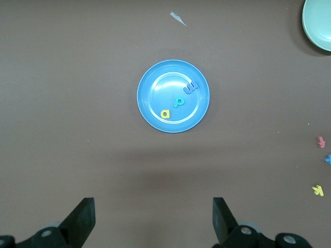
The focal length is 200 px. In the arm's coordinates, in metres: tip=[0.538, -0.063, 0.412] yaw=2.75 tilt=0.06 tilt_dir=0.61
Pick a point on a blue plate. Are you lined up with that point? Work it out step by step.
Blue plate: at (150, 82)
Spot straight below the gripper: (168, 128)
Error right in the image ≈ -0.047 m
Error up in the image ≈ 0.129 m
Image right, in the arm's axes = (cos(yaw), sin(yaw)) = (cos(2.75), sin(2.75)) = (-0.924, 0.382)
Image up, in the arm's axes = (-sin(yaw), cos(yaw)) = (-0.382, -0.924)
Move = error right × image right + error up × image up = -0.047 × (-0.924, 0.382) + 0.129 × (-0.382, -0.924) = (-0.006, -0.137) m
Target = tip + move = (0.538, -0.063) + (-0.006, -0.137) = (0.532, -0.200) m
Distance to move = √((-0.006)² + (-0.137)²) = 0.137 m
Lined up (within 0.02 m)? 0.137 ≥ 0.02, so no
